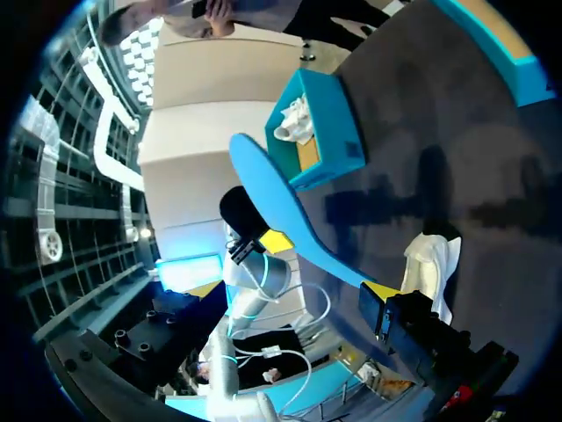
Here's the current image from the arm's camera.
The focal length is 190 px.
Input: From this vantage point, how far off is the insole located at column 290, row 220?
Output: Around 6.8 inches.
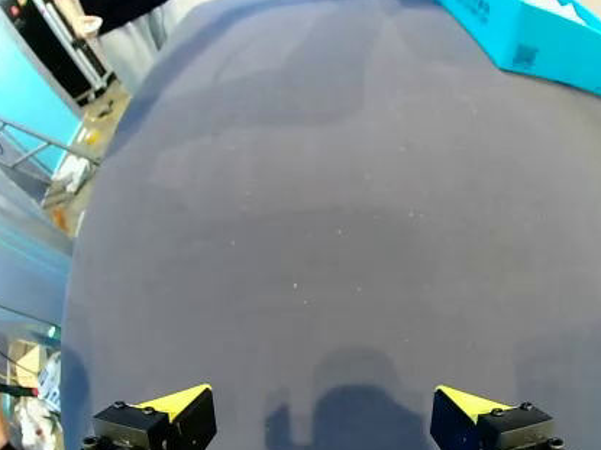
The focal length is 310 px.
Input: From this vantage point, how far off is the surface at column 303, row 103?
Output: Around 14.7 inches.
